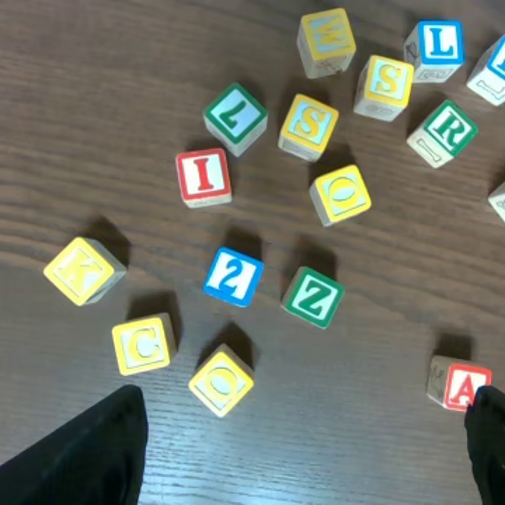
The photo shows the yellow block at (x=310, y=119), relative to the yellow cube at (x=220, y=385), on the right.
Relative to the green block at (x=314, y=295), the yellow cube at (x=220, y=385) is on the left in the image.
Vertical direction in the photo, the yellow block at (x=310, y=119) to the yellow cube at (x=220, y=385): down.
